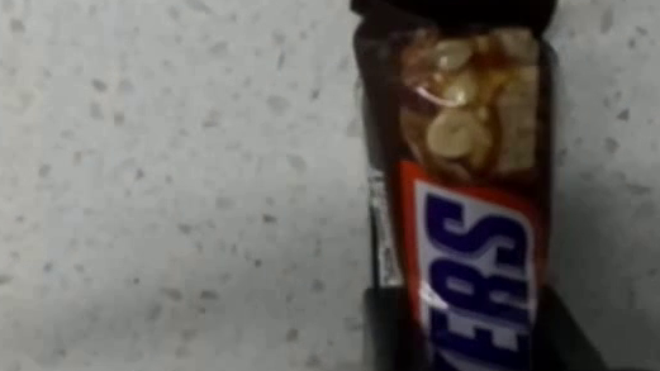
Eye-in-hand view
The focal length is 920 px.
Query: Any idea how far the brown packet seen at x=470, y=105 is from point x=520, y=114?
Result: 0.008 m.
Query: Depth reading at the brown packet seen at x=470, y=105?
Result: 0.142 m.
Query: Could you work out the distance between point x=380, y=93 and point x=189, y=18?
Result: 0.041 m.
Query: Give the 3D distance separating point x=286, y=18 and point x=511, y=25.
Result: 0.041 m.
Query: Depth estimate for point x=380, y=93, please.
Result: 0.148 m.
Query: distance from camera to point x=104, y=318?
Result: 0.176 m.
